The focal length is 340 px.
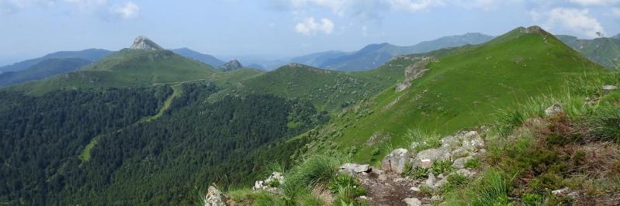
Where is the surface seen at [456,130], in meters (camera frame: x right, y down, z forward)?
(20.81, 3.91, 48.66)

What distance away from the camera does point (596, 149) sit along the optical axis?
7496 mm

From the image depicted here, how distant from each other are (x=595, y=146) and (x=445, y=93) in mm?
65938

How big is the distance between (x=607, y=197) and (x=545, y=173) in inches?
51.0

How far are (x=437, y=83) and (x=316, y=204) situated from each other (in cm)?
7323

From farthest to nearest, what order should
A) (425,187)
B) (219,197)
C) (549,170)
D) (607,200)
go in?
(219,197), (425,187), (549,170), (607,200)

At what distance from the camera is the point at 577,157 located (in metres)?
7.42

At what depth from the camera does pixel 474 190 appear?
7980 mm

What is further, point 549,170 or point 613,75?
point 613,75

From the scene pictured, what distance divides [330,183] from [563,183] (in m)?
5.69

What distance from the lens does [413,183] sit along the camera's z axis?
34.2 ft

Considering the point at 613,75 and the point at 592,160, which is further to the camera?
the point at 613,75

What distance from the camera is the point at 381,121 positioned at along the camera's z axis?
7419cm

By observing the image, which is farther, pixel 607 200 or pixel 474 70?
pixel 474 70

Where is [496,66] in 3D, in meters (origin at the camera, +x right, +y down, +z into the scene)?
(40.59, -8.03, 74.75)

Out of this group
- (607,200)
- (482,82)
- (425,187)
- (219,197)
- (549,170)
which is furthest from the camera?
(482,82)

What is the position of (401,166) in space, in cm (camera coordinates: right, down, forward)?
(313, 217, 1174)

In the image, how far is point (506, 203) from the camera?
688 centimetres

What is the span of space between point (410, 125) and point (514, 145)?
57.7 meters

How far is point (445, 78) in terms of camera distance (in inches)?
3039

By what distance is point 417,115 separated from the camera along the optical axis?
67.4 metres

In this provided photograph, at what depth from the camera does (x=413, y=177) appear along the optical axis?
10820mm

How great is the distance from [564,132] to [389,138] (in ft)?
187
